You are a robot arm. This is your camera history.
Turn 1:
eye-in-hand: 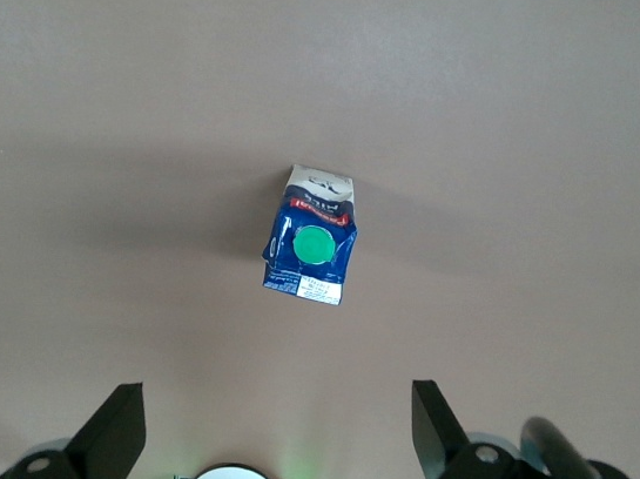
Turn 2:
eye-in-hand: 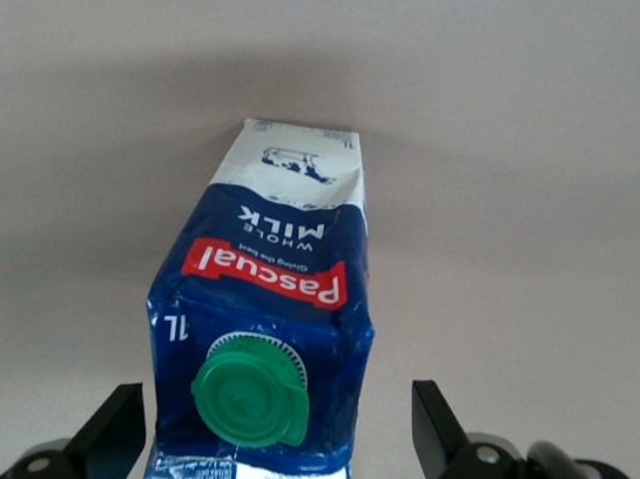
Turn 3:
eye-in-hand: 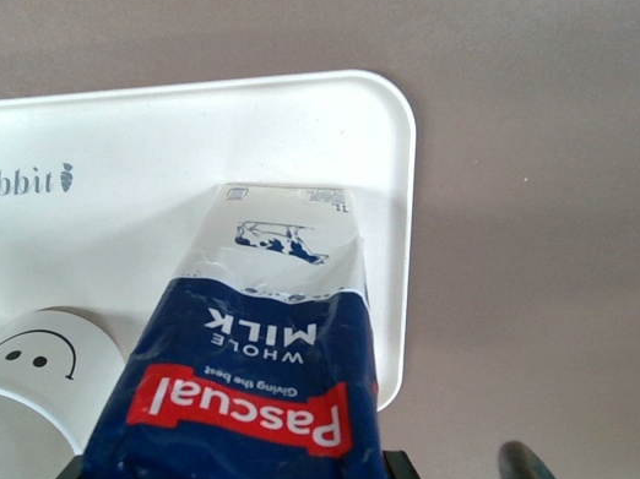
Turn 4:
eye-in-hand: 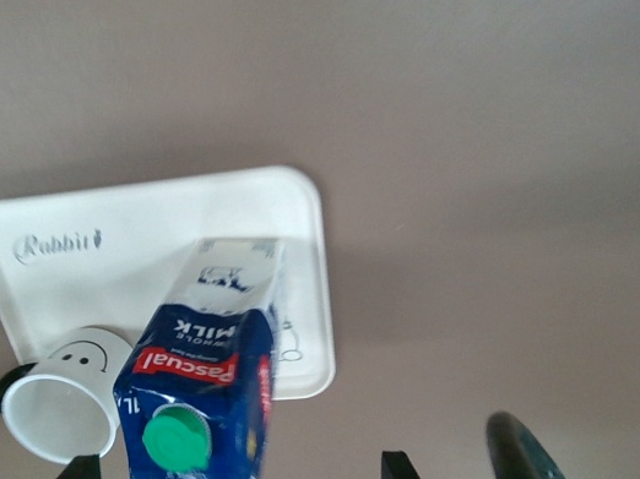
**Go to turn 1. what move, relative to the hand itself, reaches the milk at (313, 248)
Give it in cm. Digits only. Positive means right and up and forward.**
+2, +1, +22

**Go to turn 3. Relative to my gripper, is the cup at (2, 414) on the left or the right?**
left

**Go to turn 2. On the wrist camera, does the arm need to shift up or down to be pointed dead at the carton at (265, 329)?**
up

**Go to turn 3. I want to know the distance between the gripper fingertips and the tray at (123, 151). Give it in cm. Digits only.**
18

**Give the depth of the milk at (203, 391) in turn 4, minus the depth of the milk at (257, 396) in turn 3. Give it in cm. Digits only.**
11

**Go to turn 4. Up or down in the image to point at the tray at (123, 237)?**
up

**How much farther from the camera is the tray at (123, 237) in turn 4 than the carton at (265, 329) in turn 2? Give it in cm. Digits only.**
28

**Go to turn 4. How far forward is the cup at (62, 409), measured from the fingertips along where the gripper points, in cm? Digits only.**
27

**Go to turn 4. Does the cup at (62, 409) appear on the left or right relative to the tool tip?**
left

